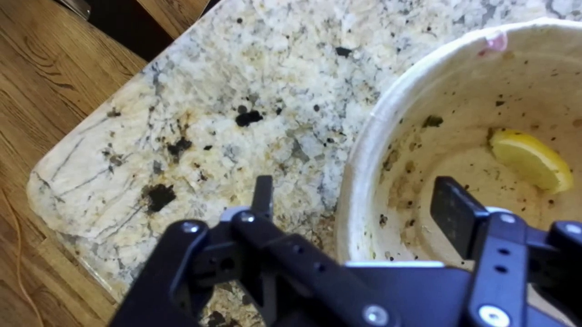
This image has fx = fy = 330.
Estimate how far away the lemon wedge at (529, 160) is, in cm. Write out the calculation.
True size ≈ 2.6 cm
Edge pixels: (519, 176), (542, 142)
Size in pixels = √((542 - 519)² + (176 - 142)²) = 41 px
Depth = focal length × true size / size in pixels = 330 × 2.6 / 41 = 20.9 cm
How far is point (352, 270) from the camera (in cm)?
9.2
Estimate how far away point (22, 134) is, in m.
1.111
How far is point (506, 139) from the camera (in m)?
0.206
